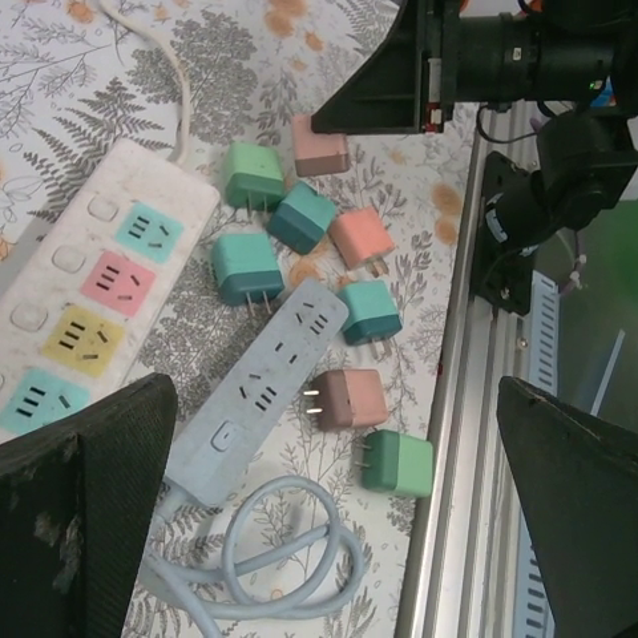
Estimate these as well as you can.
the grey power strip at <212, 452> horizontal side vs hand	left
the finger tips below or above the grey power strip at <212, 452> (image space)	above
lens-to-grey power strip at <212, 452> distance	12.1 inches
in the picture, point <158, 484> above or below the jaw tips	below
